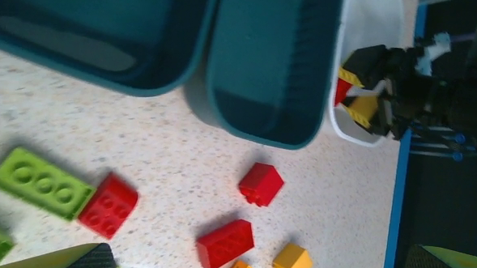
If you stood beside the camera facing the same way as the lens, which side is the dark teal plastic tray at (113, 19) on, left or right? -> left
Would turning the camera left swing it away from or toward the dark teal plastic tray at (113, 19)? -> toward
